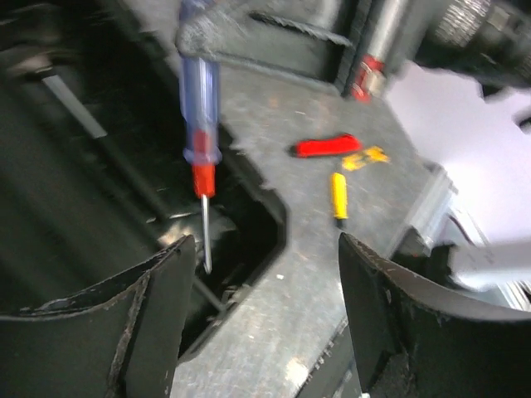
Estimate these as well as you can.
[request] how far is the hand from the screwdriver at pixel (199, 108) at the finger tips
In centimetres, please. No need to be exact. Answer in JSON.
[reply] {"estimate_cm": 8}
